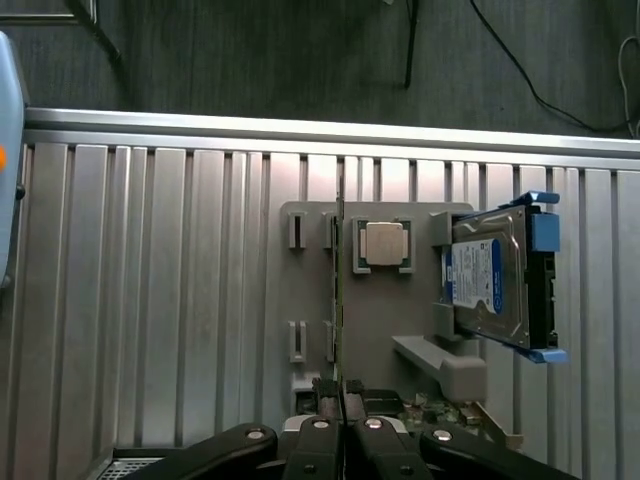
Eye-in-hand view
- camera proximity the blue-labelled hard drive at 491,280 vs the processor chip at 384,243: the blue-labelled hard drive
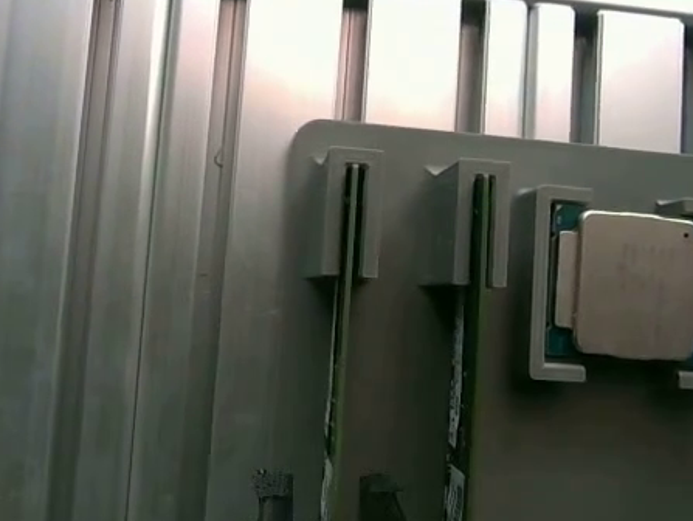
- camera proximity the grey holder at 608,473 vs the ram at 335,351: the ram
